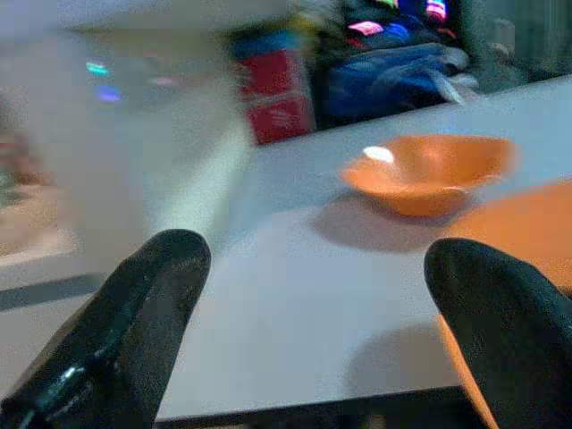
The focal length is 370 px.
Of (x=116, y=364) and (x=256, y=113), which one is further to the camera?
(x=256, y=113)

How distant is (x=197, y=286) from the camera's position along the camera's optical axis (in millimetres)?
96

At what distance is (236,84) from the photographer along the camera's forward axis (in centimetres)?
88.2

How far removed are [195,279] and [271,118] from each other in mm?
873

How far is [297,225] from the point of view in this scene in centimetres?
51.6

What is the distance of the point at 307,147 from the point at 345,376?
0.612 m

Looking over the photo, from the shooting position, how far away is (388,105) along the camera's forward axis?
3.106 feet

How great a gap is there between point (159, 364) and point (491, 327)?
0.226 feet

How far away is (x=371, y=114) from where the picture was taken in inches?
38.09

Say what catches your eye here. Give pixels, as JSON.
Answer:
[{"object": "orange bowl", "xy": [428, 172]}]

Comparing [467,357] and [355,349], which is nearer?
[467,357]

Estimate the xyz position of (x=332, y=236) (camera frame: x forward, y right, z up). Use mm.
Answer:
(469, 56, -29)

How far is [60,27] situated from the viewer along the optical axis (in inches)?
12.44

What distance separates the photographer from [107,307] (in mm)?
65

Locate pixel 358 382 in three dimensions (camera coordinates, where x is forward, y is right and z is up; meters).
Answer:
(0.280, 0.053, -0.130)

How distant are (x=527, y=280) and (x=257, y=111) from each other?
35.47 inches

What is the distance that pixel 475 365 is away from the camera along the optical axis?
8.2 cm

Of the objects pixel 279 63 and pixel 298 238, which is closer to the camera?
pixel 298 238
